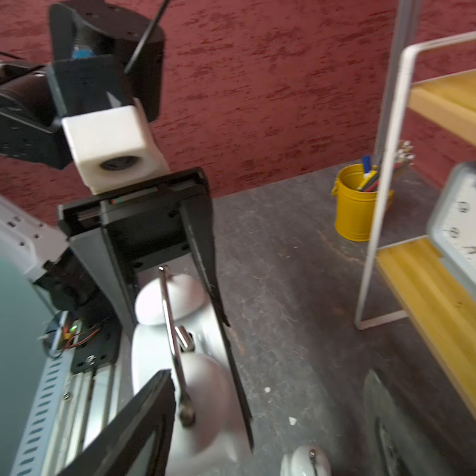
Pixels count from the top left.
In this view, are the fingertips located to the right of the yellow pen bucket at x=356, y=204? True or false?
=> False.
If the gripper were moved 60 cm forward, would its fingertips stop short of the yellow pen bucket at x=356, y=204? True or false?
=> False.
